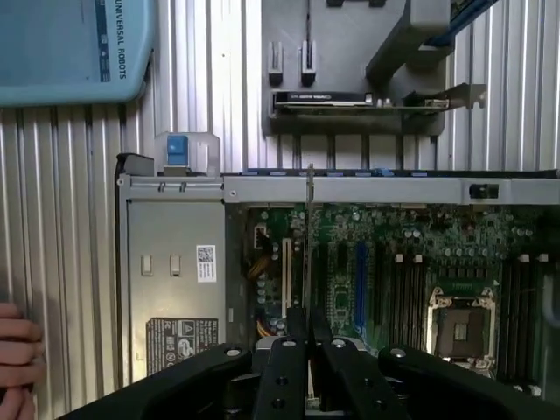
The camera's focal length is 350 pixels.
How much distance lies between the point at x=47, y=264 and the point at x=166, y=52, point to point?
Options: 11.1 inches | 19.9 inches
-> 11.1 inches
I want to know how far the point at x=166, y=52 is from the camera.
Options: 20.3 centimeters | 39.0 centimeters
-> 39.0 centimeters
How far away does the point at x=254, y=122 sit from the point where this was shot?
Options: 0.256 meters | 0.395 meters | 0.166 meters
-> 0.395 meters
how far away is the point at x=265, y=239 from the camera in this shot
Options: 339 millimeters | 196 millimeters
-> 339 millimeters
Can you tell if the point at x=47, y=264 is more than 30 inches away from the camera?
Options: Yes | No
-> No
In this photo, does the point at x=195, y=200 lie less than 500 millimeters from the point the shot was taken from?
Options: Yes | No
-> Yes
